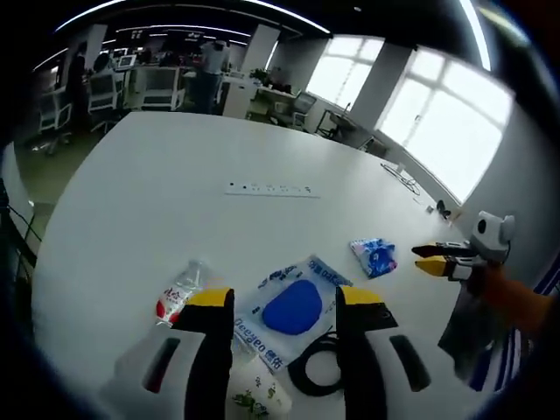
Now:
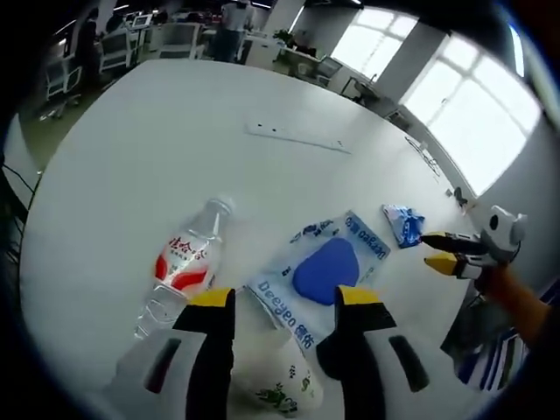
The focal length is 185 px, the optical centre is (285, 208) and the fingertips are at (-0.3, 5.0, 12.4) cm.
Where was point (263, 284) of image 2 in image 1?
[237, 320]
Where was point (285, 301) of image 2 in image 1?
[255, 332]
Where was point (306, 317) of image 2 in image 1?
[274, 344]
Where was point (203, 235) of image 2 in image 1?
[187, 286]
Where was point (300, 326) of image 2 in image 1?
[269, 351]
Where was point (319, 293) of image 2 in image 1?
[286, 325]
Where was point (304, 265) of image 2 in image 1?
[272, 304]
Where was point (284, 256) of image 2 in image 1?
[254, 299]
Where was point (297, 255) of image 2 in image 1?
[264, 297]
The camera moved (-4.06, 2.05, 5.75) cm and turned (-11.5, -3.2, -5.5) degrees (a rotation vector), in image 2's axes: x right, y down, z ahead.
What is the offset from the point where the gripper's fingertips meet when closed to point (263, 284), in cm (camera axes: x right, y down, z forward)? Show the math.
Match in image 1: (237, 320)
Lens distortion: too large to triangulate
Estimated depth ≈ 17.6 cm
Right of the camera ≈ -2.2 cm
Down from the camera ≈ 7.8 cm
From the fingertips = (right, down, depth) − fingertips = (-2.2, 7.8, 17.6) − (-0.3, 5.0, 12.4) = (-1.9, 2.8, 5.2) cm
Would closing now pinch that exact spot? no
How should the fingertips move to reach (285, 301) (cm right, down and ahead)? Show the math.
Match in image 1: (255, 332)
Lens distortion: too large to triangulate
Estimated depth ≈ 17.4 cm
Right of the camera ≈ 0.1 cm
Down from the camera ≈ 9.7 cm
From the fingertips = (right, down, depth) − fingertips = (0.1, 9.7, 17.4) − (-0.3, 5.0, 12.4) = (0.4, 4.7, 5.0) cm
Would closing now pinch that exact spot? no
